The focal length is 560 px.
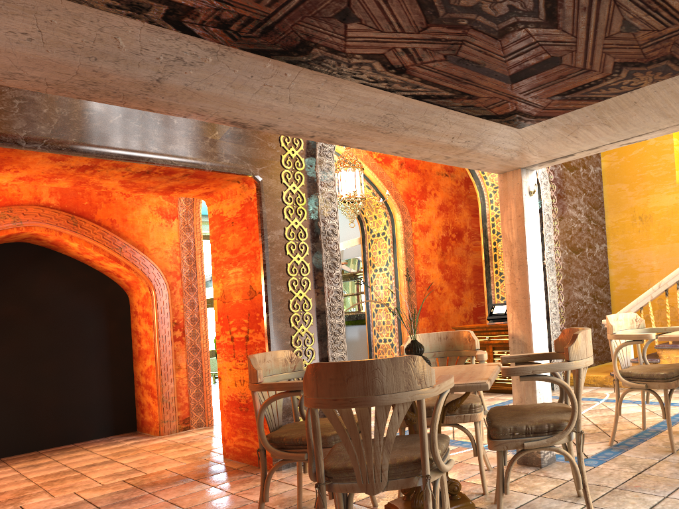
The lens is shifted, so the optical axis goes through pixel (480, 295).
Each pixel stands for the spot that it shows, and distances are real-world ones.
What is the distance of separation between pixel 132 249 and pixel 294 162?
3.23 m

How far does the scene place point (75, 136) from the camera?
4161 mm

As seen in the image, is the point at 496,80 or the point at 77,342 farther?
the point at 77,342

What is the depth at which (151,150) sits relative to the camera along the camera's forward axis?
454 cm

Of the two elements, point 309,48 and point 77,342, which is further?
point 77,342

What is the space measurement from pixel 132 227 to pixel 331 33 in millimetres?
6235

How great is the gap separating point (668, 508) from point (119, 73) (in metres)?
3.74

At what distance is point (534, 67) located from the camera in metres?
2.88

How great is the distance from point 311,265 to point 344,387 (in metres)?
3.24

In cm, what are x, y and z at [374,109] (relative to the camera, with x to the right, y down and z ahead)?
(-59, -104, 316)

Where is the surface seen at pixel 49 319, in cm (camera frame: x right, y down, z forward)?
(-545, 31, 723)

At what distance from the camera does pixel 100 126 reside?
428 cm

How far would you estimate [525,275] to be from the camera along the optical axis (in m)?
4.65

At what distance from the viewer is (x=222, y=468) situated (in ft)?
17.8

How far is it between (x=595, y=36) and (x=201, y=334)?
6.97 metres

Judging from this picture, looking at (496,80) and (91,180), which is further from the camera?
(91,180)

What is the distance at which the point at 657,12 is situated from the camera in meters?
2.41

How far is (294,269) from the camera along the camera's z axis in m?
5.42

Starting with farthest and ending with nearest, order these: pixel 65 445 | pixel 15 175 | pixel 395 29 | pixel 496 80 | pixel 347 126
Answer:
pixel 65 445, pixel 15 175, pixel 347 126, pixel 496 80, pixel 395 29

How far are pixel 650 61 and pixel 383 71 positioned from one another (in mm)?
1369

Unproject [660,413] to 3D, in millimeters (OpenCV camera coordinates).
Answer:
(2061, 1310, 6218)

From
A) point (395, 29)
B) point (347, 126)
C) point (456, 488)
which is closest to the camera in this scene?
point (395, 29)

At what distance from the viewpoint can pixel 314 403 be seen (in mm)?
2647
